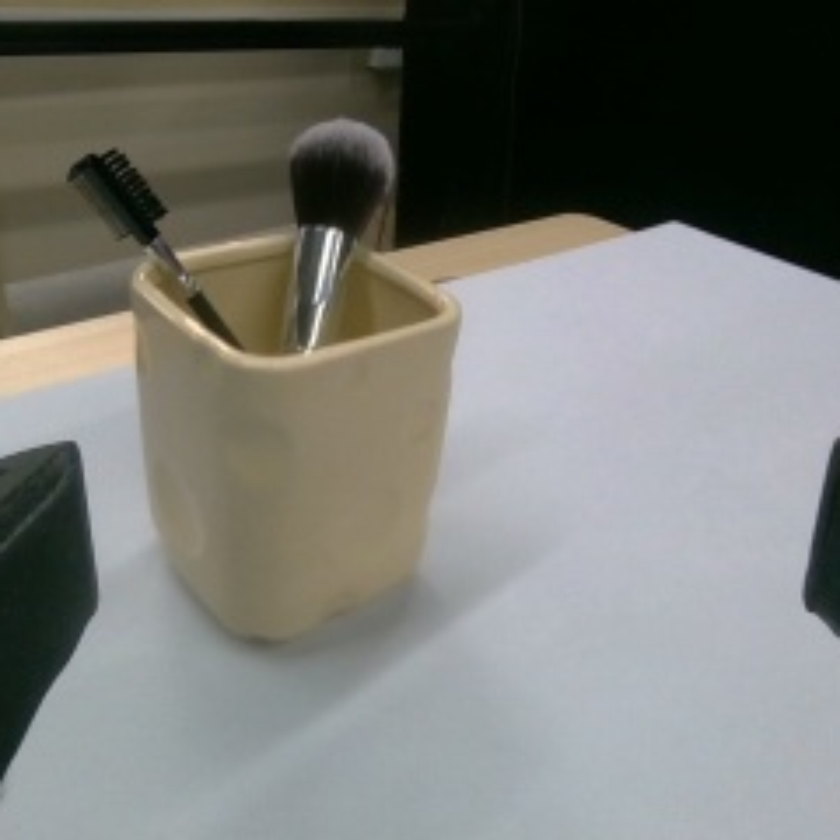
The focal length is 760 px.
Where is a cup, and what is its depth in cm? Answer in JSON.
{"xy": [299, 460], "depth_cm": 20.5}
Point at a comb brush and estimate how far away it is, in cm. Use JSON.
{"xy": [127, 197], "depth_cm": 21.7}
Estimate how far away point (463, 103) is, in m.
1.408
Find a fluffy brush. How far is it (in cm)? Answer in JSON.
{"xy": [330, 194], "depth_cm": 24.6}
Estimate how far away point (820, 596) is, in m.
0.090
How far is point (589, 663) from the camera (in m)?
0.256
